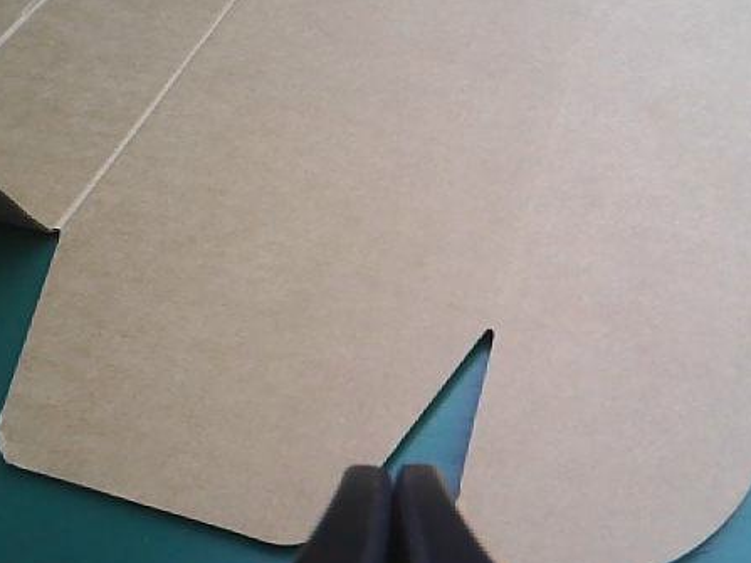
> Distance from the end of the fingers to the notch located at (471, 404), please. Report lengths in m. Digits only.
0.160
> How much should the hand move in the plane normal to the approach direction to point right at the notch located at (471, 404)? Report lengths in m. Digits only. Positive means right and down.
0.029, 0.057
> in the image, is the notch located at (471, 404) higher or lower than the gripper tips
higher
